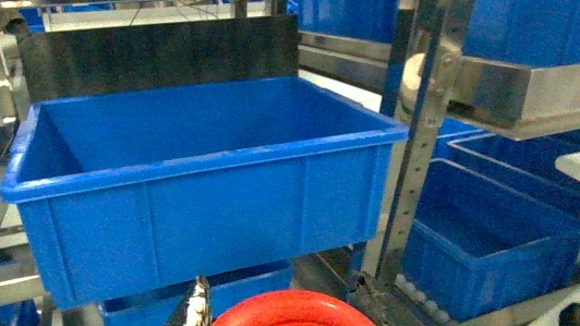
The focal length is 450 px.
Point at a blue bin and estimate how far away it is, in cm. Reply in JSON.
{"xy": [144, 191], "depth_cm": 46.8}
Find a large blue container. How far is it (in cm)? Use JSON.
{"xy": [506, 261], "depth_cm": 87.7}
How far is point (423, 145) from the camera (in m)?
0.773
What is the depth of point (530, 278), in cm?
93.4
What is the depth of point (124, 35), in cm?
73.2
